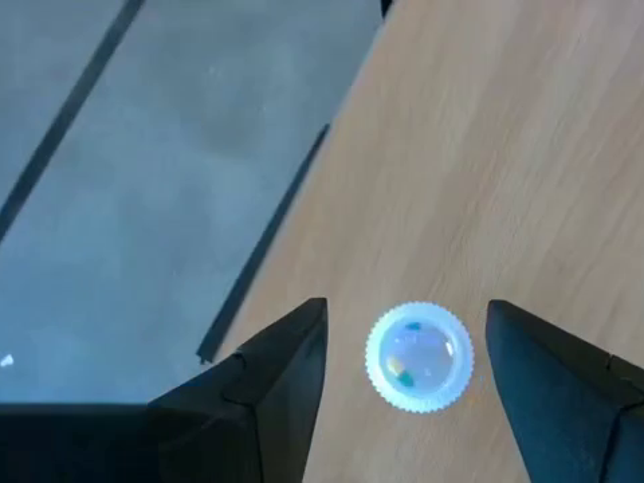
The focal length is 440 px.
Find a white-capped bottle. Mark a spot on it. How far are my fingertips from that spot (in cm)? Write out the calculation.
Where the fingertips would meet: pixel (416, 321), depth ~ 11.0 cm
White-capped bottle: pixel (417, 356), depth ~ 18.2 cm
Ahead = object depth - fingertip depth = 18.2 - 11.0 = 7.2 cm
Right of the fingertips ~ 0.7 cm
Down from the fingertips ~ 2.7 cm
Total distance = sqrt(ahead**2 + right**2 + down**2) = sqrt(7.2**2 + 0.7**2 + 2.7**2) = 7.7 cm
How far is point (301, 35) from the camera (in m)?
1.148
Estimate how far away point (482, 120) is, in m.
0.201
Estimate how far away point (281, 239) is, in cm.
20.3
